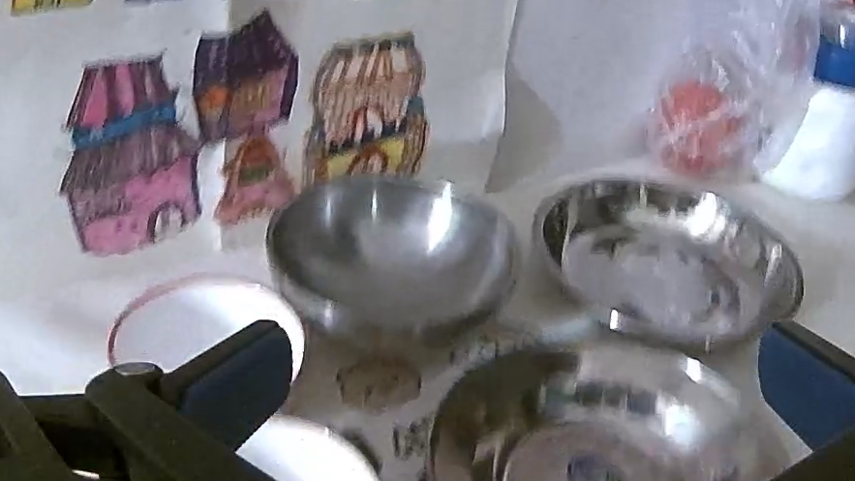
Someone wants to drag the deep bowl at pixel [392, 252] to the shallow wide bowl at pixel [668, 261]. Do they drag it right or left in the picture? Right
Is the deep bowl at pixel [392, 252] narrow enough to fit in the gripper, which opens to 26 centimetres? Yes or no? Yes
